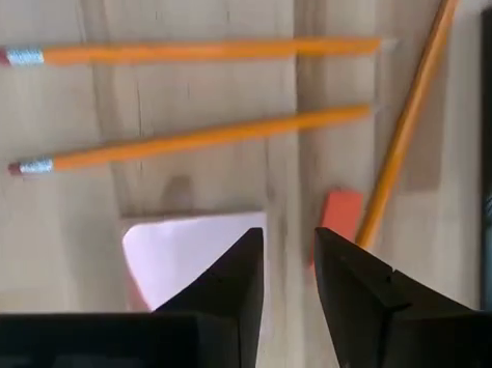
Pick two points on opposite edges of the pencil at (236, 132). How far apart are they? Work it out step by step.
Real span: about 18.5 cm
Edges: (8, 170), (370, 110)
Span in the image = sqrt((370 - 8)^2 + (170 - 110)^2) = 367 px
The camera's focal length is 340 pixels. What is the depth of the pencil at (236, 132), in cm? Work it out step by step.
Distance = focal length * real span / span in the image = 340 * 18.5 / 367 = 17.1 cm
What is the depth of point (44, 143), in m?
0.16
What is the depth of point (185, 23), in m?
0.16
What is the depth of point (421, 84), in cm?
18.4
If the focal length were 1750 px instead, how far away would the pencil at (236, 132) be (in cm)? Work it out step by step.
Distance = focal length * real span / span in the image = 1750 * 18.5 / 367 = 88.2 cm
